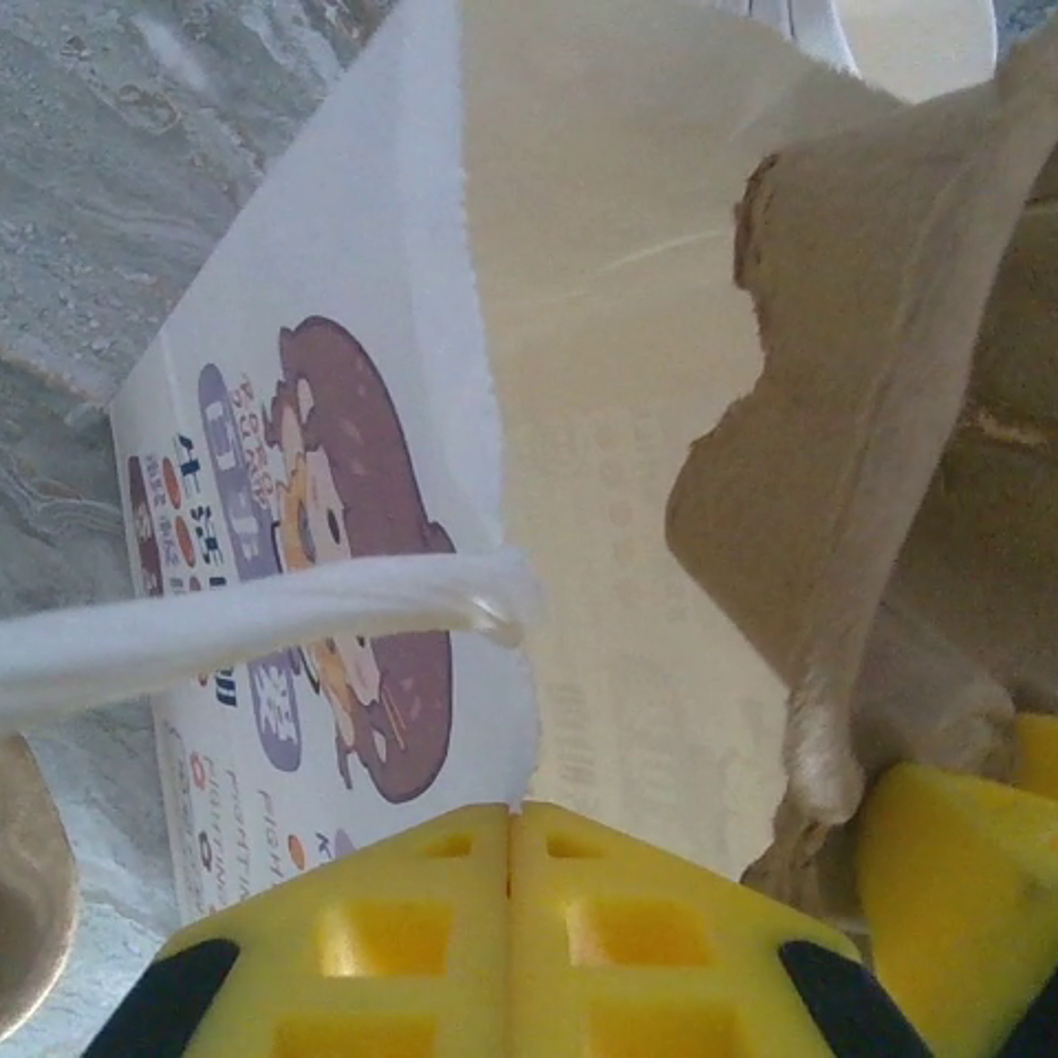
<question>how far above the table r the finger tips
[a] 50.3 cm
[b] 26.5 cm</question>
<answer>b</answer>
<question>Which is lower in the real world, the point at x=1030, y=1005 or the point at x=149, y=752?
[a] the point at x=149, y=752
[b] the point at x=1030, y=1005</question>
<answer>a</answer>
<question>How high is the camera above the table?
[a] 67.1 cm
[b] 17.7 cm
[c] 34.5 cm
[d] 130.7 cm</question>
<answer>c</answer>
